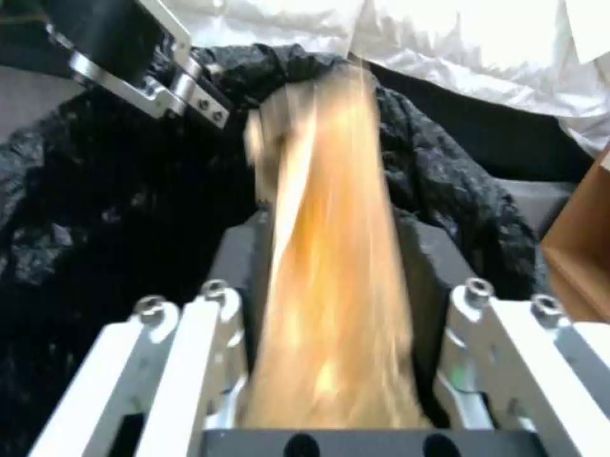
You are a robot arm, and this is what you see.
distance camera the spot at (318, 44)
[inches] I'd estimate 19.6 inches.
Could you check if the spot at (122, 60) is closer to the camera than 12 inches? Yes.
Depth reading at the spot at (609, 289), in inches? The spot at (609, 289) sits about 32.4 inches away.
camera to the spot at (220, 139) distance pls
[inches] The spot at (220, 139) sits about 8.1 inches away.
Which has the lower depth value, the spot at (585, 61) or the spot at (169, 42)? It's the spot at (169, 42).
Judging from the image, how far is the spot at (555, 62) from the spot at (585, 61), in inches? Around 2.3 inches.
